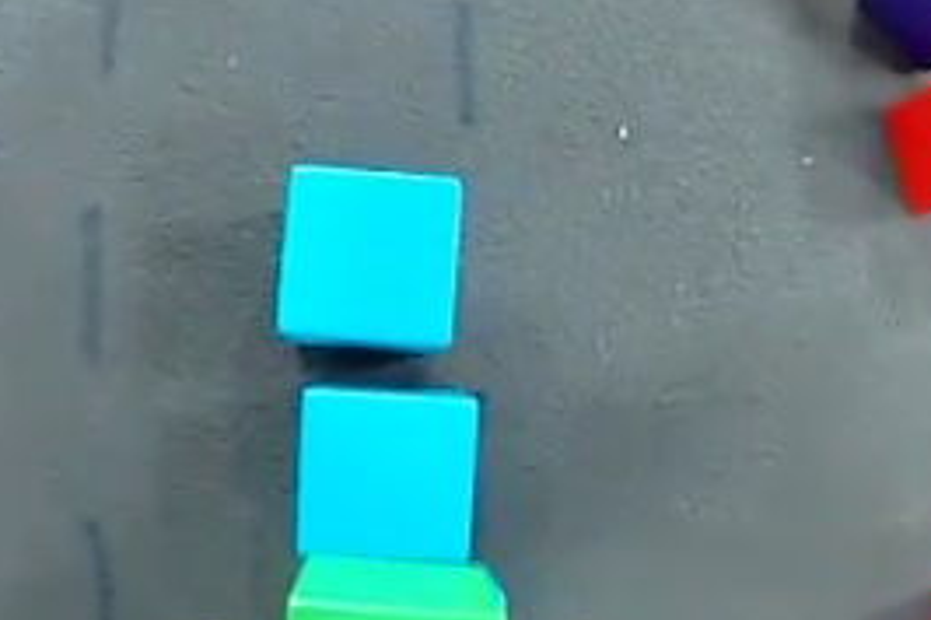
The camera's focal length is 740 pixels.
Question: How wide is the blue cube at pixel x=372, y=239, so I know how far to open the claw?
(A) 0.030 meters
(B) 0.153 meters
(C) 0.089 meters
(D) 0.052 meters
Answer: (A) 0.030 meters

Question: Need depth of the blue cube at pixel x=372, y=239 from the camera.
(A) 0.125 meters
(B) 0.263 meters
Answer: (A) 0.125 meters

